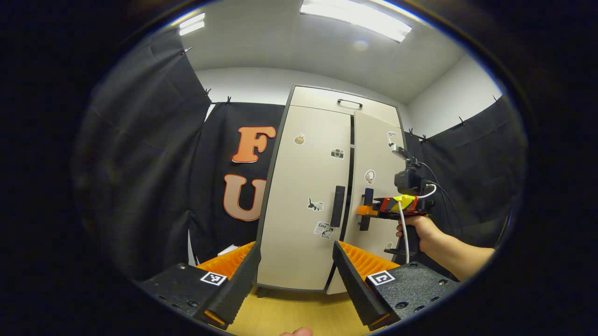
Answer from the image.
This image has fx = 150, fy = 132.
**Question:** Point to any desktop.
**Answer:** I don't see any desktop in this image.

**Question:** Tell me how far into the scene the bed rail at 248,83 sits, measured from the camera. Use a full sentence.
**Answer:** I don't see the bed rail anywhere in the frame.

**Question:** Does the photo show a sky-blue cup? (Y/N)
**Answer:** N

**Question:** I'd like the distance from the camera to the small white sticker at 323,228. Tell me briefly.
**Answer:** It's about 17.5 inches away.

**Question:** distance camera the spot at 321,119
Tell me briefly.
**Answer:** About 21.6 inches from the camera.

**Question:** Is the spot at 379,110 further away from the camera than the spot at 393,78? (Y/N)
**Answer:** N

